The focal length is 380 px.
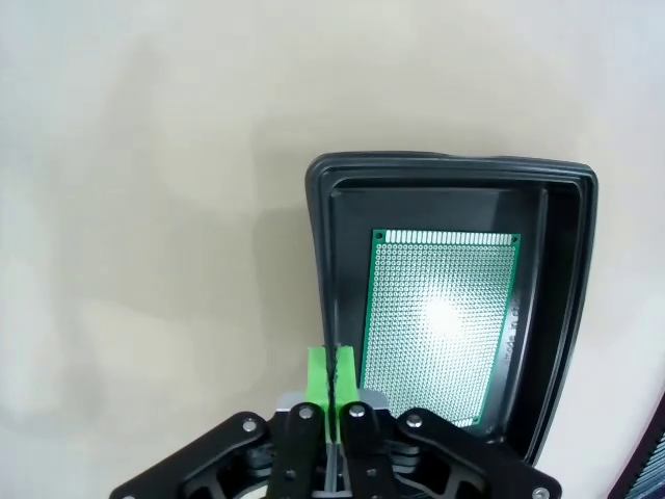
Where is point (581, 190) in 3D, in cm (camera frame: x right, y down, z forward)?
(10.8, -2.8, 13.6)

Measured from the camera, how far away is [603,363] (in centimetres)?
20.9

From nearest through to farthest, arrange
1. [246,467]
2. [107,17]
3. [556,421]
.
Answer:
[246,467]
[107,17]
[556,421]

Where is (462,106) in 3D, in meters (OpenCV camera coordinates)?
(0.061, -0.069, 0.159)

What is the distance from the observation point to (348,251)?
0.535 feet

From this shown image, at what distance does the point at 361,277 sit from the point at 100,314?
0.446 ft

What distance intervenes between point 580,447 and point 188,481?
30.4cm

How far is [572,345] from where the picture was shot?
16.6 cm

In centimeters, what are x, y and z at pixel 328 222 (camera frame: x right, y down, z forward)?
(-0.1, -1.0, 12.1)

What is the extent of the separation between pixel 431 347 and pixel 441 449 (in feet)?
0.332

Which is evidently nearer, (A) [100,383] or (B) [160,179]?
(B) [160,179]

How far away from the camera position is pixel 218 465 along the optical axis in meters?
0.082

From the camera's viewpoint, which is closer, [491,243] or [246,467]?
[246,467]

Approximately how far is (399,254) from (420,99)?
71 millimetres

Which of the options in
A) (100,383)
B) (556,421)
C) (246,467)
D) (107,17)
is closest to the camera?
(246,467)

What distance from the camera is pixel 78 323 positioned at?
0.168 meters

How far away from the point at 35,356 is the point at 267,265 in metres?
0.160

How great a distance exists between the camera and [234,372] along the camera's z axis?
0.597 ft

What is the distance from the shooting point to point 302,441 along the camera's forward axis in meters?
0.094

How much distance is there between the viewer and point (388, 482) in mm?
78

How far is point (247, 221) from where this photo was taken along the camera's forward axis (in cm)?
16.4

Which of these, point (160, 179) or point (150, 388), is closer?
point (160, 179)

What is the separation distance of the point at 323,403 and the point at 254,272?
76 millimetres
